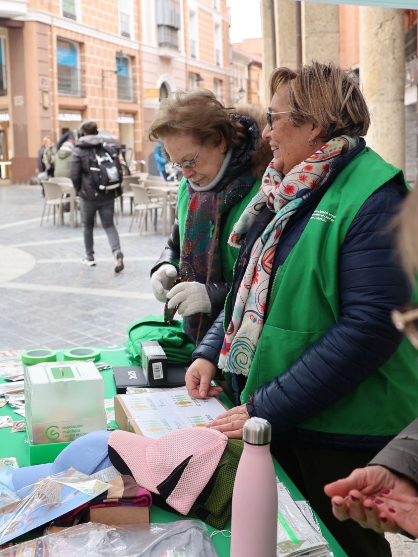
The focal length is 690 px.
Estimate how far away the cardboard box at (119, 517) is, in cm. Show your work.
Opposite edges: (89, 516), (149, 516)
Actual size ≈ 12.8 cm
Size in the image = 149 − 89 = 60 px
Distance from the camera = focal length × actual size ÷ size in the image = 690 × 12.8 ÷ 60 = 147.2 cm
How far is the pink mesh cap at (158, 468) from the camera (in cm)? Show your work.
Opposite edges: (107, 444), (226, 444)
Actual size ≈ 26.3 cm
Size in the image = 226 − 107 = 119 px
Distance from the camera = focal length × actual size ÷ size in the image = 690 × 26.3 ÷ 119 = 152.5 cm
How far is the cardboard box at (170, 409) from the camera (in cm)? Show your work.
Opposite edges: (114, 412), (227, 410)
Actual size ≈ 31.4 cm
Size in the image = √((227 − 114)² + (412 − 410)²) = 113 px
Distance from the camera = focal length × actual size ÷ size in the image = 690 × 31.4 ÷ 113 = 191.7 cm
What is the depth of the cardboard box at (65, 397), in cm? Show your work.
Opposite edges: (64, 361), (64, 442)
Actual size ≈ 21.5 cm
Size in the image = 442 − 361 = 81 px
Distance from the camera = focal length × actual size ÷ size in the image = 690 × 21.5 ÷ 81 = 183.1 cm
